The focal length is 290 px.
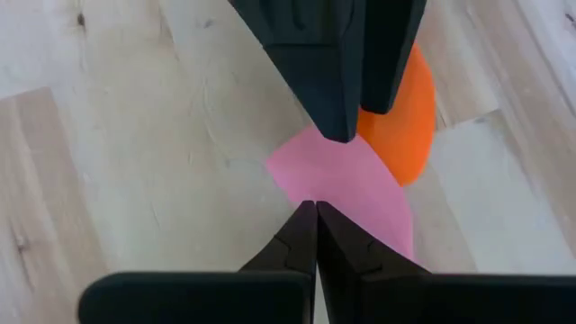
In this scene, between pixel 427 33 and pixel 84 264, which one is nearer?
pixel 84 264

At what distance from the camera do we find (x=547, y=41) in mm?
140

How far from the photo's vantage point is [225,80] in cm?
12.4

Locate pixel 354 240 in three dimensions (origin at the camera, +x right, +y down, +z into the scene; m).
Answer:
(0.016, 0.019, 0.072)

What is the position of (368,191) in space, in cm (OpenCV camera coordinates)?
(3.1, 1.1, 11.2)

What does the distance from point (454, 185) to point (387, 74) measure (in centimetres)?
6.0

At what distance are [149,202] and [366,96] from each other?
93 millimetres

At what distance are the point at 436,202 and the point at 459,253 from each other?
2.2 centimetres

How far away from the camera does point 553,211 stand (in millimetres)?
126

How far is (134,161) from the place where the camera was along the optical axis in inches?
4.54

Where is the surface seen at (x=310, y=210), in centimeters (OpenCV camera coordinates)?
(0.7, 1.5, 9.3)

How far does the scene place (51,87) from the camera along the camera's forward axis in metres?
0.12

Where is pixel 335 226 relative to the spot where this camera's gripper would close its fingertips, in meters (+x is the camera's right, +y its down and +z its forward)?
(0.002, -0.001, -0.029)

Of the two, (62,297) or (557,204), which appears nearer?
(62,297)

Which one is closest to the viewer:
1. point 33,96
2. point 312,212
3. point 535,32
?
point 312,212

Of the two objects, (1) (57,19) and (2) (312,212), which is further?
(1) (57,19)

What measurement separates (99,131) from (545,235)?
192mm

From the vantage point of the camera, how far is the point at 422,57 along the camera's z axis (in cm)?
12.9

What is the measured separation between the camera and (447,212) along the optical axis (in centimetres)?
12.2

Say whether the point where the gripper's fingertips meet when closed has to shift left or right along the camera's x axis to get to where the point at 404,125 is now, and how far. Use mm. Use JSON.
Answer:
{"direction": "right", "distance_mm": 37}

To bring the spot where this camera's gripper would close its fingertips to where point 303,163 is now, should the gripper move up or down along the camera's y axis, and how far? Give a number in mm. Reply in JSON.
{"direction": "up", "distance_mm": 18}

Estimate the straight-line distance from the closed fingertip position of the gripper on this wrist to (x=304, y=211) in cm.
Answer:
1.8

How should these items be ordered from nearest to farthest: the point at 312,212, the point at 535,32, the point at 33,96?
the point at 312,212, the point at 33,96, the point at 535,32

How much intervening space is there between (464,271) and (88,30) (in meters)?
0.19

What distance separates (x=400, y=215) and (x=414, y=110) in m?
0.04

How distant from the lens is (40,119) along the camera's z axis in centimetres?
11.5

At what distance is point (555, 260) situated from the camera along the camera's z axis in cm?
12.3
